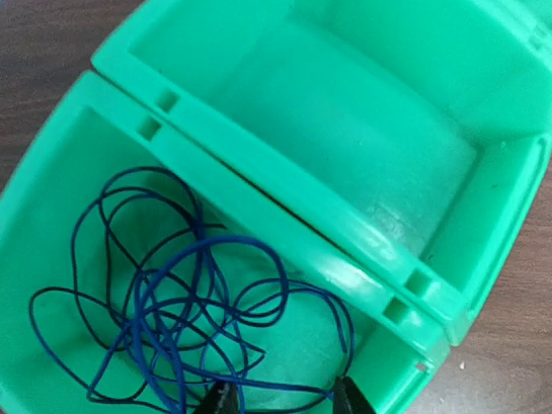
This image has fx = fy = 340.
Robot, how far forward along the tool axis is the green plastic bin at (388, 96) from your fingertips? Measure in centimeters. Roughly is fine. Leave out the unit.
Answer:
13
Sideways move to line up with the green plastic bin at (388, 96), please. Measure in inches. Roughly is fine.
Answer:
2 to the right
